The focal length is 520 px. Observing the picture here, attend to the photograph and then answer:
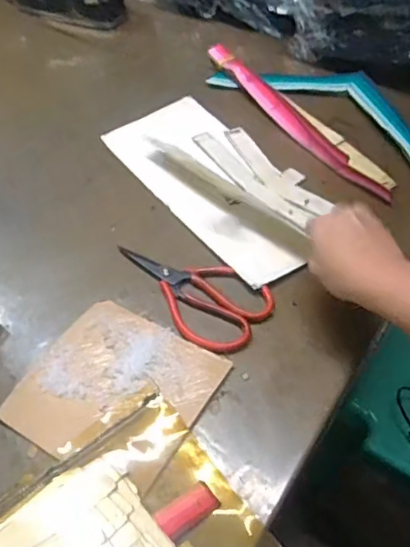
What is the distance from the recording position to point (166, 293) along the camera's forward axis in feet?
1.77

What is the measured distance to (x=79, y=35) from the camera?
3.016ft

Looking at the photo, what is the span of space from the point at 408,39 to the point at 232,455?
61.3cm

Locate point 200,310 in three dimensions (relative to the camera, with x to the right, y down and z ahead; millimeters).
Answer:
(-5, 41, 528)

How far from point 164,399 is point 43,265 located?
8.75 inches

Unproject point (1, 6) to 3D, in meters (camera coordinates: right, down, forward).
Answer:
(-0.366, -0.470, 0.988)

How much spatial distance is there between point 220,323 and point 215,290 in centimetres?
3.8

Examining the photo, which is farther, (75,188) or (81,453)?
(75,188)

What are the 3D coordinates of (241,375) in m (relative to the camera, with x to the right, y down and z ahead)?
(0.034, 0.098, 0.479)

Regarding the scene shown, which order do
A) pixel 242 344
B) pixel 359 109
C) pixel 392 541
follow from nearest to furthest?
pixel 242 344
pixel 359 109
pixel 392 541

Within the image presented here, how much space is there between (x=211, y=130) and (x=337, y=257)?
0.34 meters

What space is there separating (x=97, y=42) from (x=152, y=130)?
0.29 m

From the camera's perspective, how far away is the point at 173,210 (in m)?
0.62

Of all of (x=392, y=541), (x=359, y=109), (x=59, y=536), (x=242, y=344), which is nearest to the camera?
(x=59, y=536)

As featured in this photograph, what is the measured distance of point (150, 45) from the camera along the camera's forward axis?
2.979ft

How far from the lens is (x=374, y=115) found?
2.347 feet

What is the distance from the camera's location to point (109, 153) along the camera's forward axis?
698 mm

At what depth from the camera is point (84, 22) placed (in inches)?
36.23

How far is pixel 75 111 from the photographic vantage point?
0.78 m

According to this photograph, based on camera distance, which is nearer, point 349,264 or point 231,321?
point 349,264

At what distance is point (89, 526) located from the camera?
0.37m

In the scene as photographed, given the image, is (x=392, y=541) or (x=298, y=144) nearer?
(x=298, y=144)

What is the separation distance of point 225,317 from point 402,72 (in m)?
0.48
